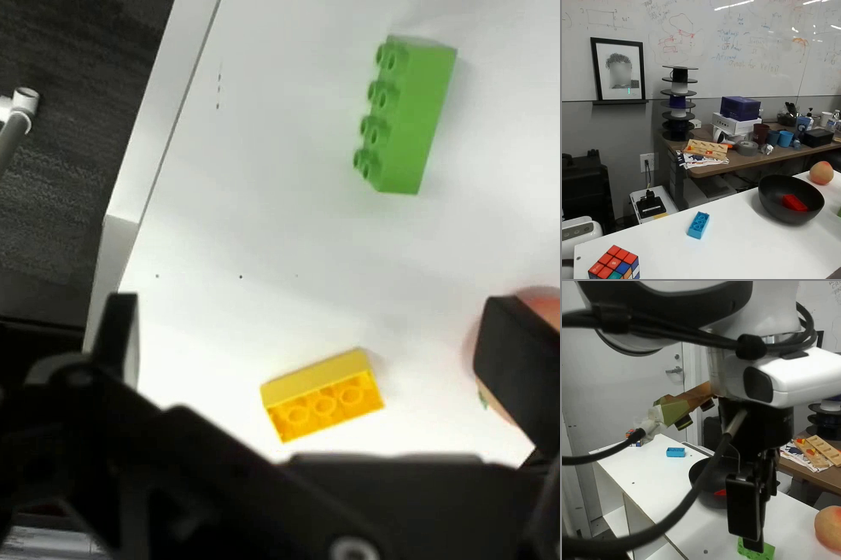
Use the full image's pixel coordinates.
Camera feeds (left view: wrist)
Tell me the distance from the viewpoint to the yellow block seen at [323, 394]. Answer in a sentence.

The depth of the yellow block seen at [323, 394] is 35.7cm.

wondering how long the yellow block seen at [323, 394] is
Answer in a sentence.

The longest side of the yellow block seen at [323, 394] is approximately 6.4cm.

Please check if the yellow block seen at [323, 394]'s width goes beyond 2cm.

Yes.

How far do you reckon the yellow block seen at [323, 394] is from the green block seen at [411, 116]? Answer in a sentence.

The direct distance between the yellow block seen at [323, 394] and the green block seen at [411, 116] works out to 16.3cm.

